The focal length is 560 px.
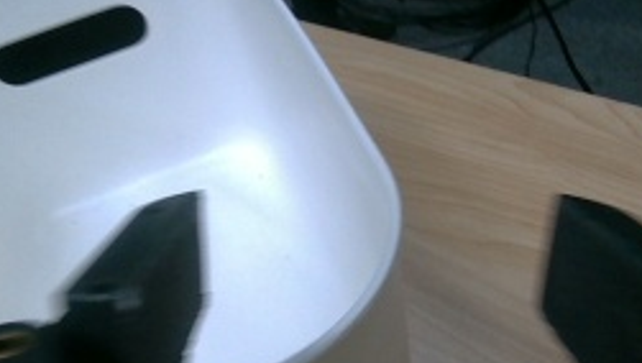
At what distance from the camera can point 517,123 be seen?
1.096ft

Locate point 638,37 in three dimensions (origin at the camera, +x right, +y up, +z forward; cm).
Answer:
(77.5, 35.3, 137.1)

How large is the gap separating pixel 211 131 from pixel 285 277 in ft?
0.325

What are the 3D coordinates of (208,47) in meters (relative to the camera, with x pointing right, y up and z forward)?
(-0.060, 0.071, 0.298)

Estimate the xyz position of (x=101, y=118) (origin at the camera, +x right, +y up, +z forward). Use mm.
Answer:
(-122, 34, 308)

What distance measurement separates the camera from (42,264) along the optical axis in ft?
0.952

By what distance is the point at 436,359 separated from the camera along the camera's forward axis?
0.777ft

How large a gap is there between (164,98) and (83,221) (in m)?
0.082

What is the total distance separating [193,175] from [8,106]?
10.2cm

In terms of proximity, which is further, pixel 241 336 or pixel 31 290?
pixel 31 290

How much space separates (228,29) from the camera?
29.0 cm

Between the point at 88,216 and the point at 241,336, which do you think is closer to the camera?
the point at 241,336

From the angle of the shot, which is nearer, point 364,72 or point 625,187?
point 625,187

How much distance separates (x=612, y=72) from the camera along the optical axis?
1.299 m

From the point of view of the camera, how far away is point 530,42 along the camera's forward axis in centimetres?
143.9

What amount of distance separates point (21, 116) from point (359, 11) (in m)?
1.313

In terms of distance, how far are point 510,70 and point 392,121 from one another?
1.116 meters

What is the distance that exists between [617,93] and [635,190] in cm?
110.2

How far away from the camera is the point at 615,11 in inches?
57.67

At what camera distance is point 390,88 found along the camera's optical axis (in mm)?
383

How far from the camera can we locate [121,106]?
309mm

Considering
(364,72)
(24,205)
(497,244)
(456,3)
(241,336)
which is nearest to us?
(241,336)

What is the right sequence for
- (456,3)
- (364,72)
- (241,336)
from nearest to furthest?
(241,336), (364,72), (456,3)
